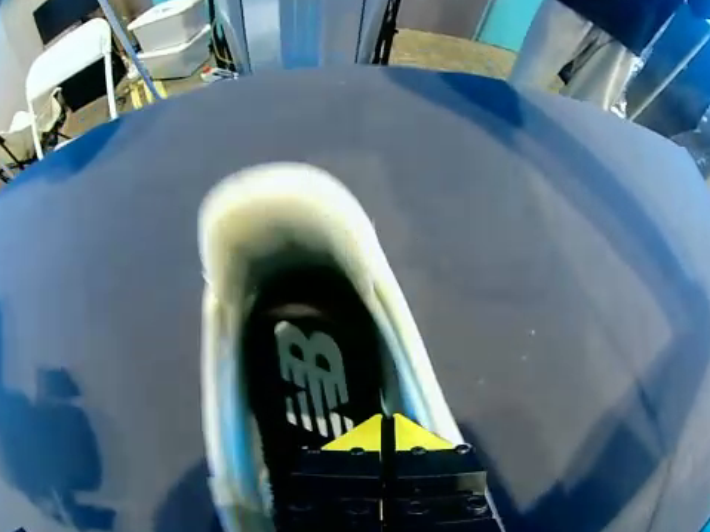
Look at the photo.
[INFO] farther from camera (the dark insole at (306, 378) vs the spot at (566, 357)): spot at (566, 357)
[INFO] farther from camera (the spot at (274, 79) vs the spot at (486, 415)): spot at (274, 79)
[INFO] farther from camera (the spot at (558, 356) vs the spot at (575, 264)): spot at (575, 264)
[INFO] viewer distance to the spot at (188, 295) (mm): 182
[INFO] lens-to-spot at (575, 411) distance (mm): 163
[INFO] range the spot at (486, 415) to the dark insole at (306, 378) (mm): 116
